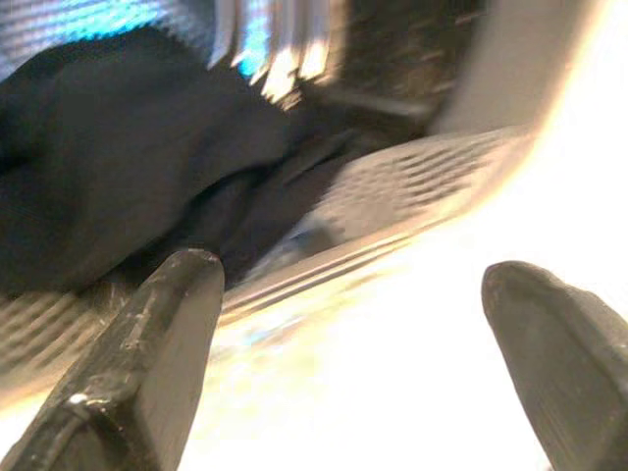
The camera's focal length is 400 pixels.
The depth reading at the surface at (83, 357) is six centimetres.
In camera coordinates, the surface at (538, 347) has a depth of eight centimetres.
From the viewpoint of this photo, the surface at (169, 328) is six centimetres away.
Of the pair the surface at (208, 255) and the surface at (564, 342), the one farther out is the surface at (208, 255).
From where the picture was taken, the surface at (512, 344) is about nine centimetres away.
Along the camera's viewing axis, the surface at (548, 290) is eight centimetres out.
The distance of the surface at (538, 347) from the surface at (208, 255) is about seven centimetres.
